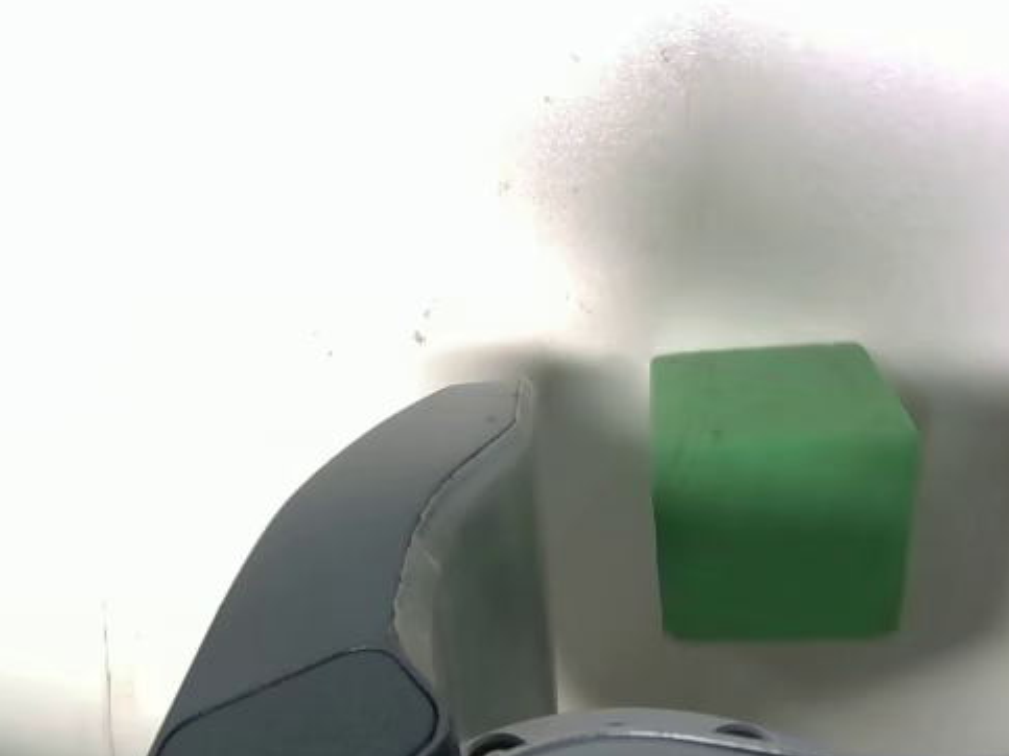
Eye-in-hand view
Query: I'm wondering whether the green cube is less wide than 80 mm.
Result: yes
